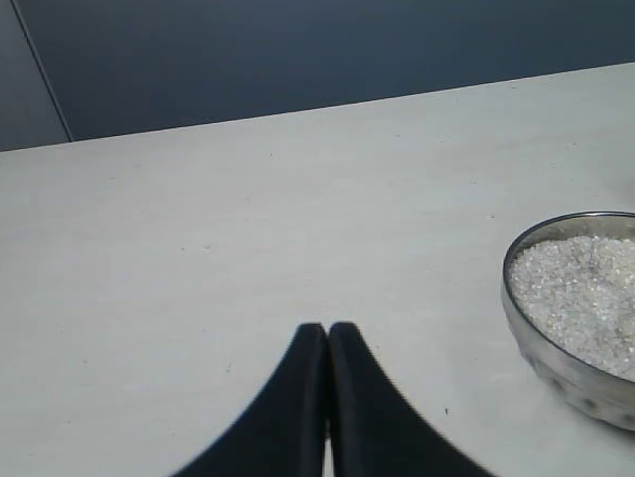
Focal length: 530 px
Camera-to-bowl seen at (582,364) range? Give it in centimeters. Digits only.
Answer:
27
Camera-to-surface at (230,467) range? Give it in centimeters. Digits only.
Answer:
7
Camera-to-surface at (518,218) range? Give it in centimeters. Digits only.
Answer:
50
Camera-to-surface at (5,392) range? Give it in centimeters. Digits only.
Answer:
38
